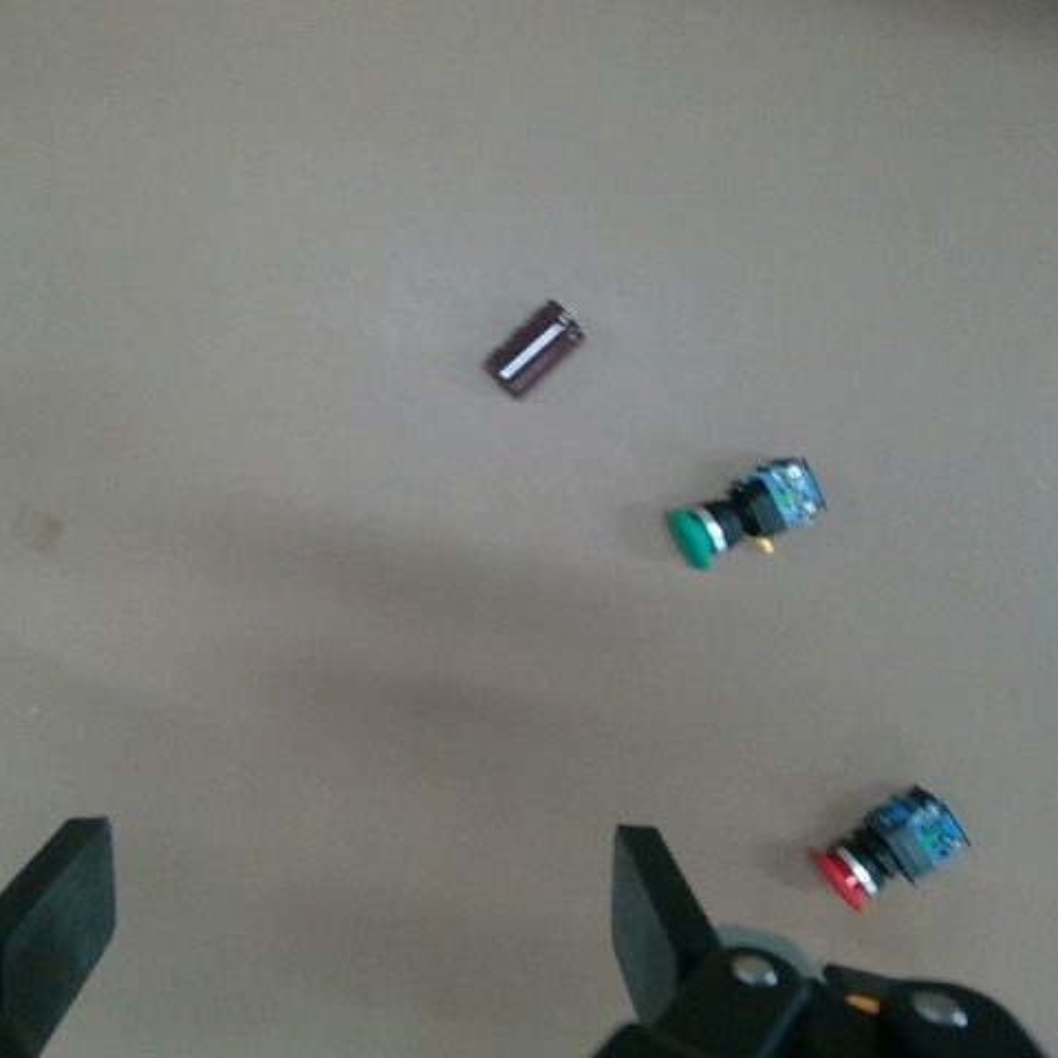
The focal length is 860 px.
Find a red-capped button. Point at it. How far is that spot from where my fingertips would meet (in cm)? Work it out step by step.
Where the fingertips would meet: at (370, 842), depth ≈ 16.4 cm
Red-capped button: at (891, 847), depth ≈ 49.6 cm
Ahead = object depth − fingertip depth = 49.6 − 16.4 = 33.2 cm
Right of the fingertips ≈ 28.4 cm
Down from the fingertips ≈ 12.5 cm
Straight-line distance = √(ahead² + right² + down²) = √(33.2² + 28.4² + 12.5²) = 45.4 cm
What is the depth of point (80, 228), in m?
0.501
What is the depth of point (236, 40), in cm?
48.4
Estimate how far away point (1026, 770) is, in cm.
51.2
